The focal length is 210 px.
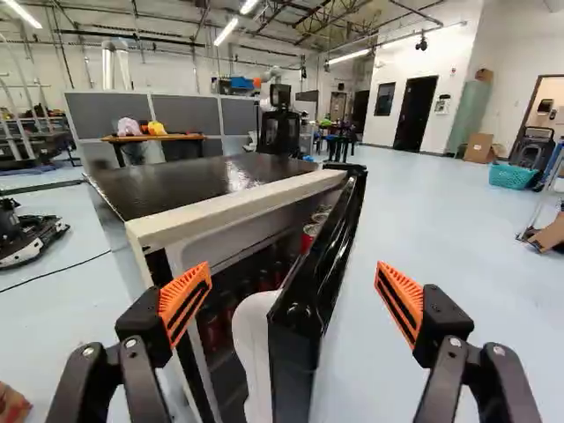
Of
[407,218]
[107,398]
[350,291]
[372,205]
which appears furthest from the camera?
[372,205]

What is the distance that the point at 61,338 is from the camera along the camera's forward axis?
90.2 cm

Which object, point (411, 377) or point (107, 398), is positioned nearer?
point (107, 398)

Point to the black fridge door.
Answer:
(300, 313)

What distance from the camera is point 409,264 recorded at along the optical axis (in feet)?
4.870

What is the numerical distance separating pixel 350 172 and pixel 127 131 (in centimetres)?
273.1

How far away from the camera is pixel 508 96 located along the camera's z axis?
4459 millimetres

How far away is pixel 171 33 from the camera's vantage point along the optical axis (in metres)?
5.341

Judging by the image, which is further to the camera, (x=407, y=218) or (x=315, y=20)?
(x=315, y=20)

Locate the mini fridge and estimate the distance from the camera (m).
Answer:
(211, 176), 0.413 m

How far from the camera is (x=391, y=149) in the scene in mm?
6815

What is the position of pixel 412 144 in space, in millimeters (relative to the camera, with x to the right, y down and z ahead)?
(3596, -2199, 6171)

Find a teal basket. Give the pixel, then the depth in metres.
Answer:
(511, 176), 3.140 metres

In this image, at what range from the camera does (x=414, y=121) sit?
597.0 centimetres

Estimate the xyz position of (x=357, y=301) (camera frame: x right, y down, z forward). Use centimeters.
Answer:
(36.6, 44.9, 115.2)

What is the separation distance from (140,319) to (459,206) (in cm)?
319.6

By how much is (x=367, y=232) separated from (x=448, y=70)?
572.9cm

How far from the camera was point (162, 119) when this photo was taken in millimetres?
2588

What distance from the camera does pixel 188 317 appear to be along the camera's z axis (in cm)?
14.7

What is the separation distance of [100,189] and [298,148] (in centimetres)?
197.0
